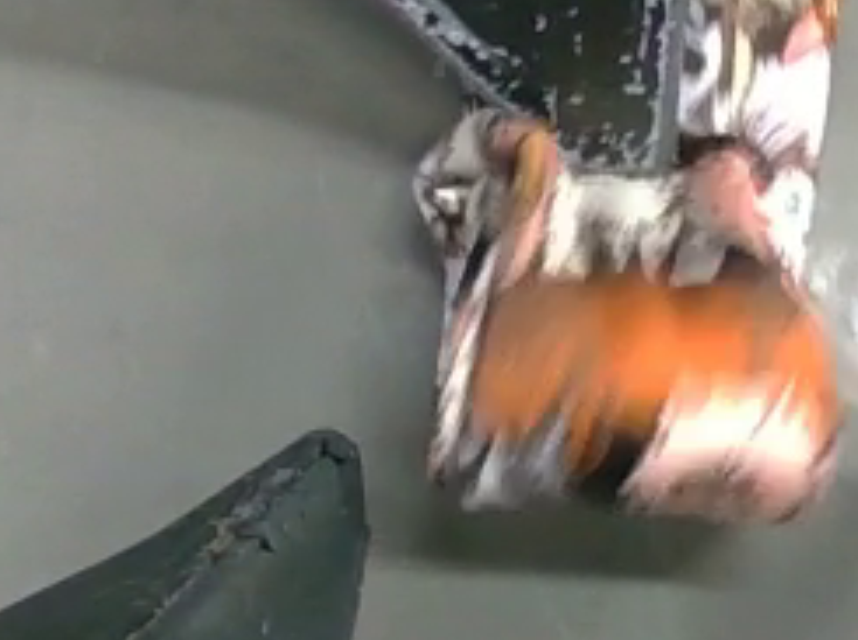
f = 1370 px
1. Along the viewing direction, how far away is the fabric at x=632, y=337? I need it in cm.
13.5 cm
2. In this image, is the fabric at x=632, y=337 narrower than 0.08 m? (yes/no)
Yes
